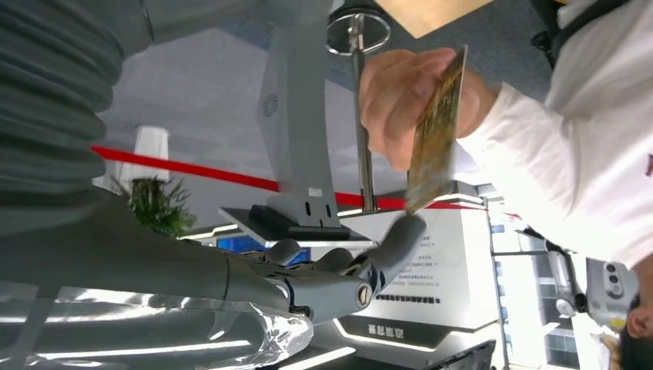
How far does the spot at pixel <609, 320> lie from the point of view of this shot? 4.6 ft
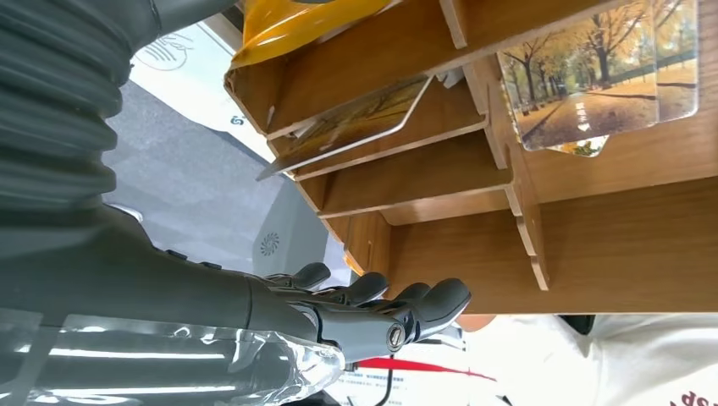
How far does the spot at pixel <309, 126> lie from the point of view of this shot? 0.5 ft
